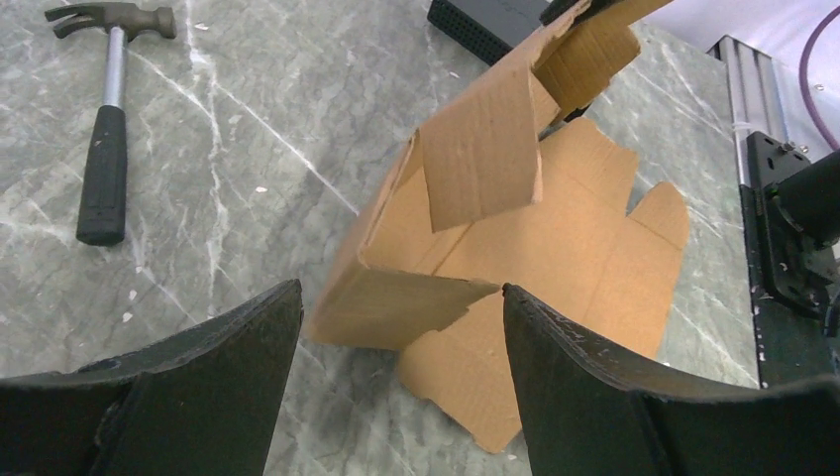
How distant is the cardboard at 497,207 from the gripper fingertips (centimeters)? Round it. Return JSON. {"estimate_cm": 5}
